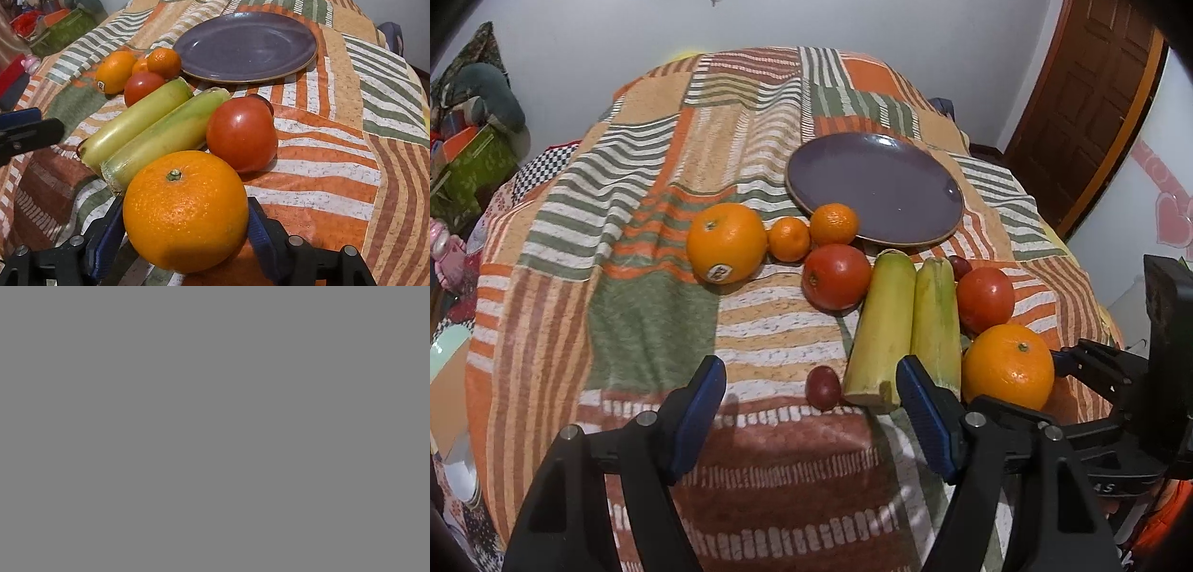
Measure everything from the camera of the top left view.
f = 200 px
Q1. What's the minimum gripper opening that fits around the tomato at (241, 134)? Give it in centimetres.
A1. around 4.5 cm

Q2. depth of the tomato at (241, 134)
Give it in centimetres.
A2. around 11.6 cm

